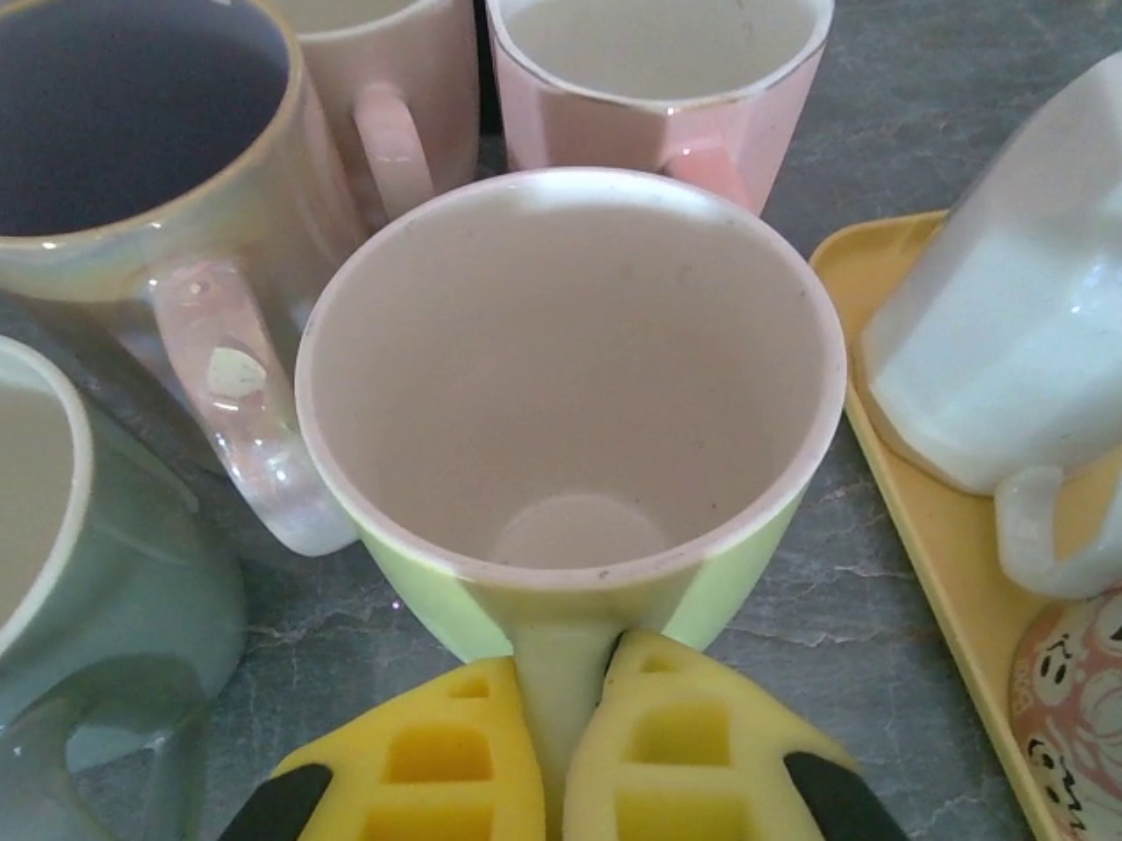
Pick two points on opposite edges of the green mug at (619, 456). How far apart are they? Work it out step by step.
Actual size ≈ 8.5 cm
Opposite edges: (451, 194), (726, 623)
Apparent size = √((726 − 451)² + (623 − 194)²) = 510 px
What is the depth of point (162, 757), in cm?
18.3
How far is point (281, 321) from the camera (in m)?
0.159
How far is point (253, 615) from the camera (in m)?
0.208
